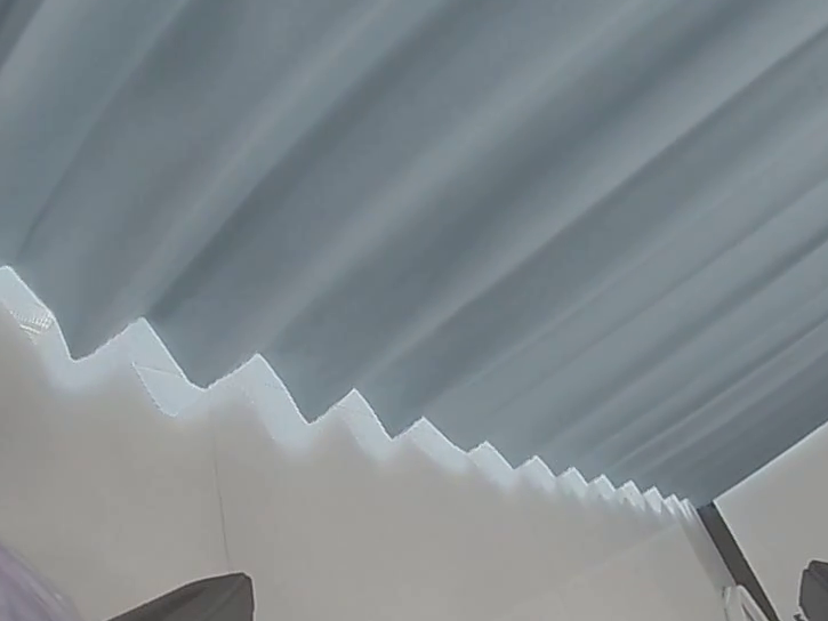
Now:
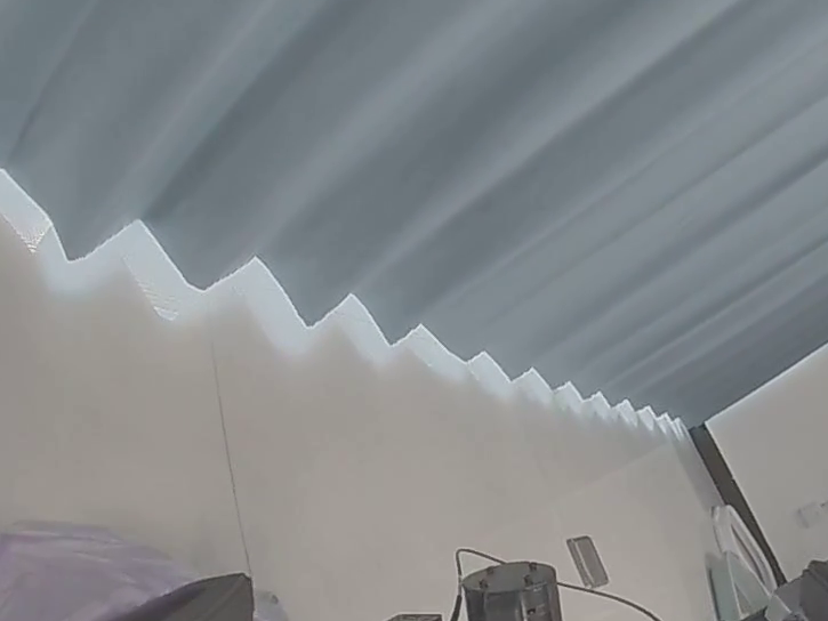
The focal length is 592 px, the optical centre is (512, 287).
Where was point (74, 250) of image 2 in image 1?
[79, 349]
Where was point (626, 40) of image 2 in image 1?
[618, 142]
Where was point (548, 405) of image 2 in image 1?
[552, 492]
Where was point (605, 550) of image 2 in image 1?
out of view
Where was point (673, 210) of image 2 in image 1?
[672, 299]
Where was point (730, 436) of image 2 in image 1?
[739, 514]
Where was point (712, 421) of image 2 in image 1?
[720, 500]
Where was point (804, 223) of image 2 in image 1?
[804, 303]
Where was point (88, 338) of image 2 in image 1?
[92, 435]
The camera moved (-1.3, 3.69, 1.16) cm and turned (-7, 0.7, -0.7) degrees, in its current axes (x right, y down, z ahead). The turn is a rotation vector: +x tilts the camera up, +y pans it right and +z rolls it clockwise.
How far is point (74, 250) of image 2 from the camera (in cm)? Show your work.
Same point in image 1: (79, 349)
Lens distortion: too large to triangulate
Depth by eye ≈ 59.7 cm
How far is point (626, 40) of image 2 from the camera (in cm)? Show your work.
Same point in image 1: (618, 142)
Lens distortion: too large to triangulate
Depth by eye ≈ 70.4 cm
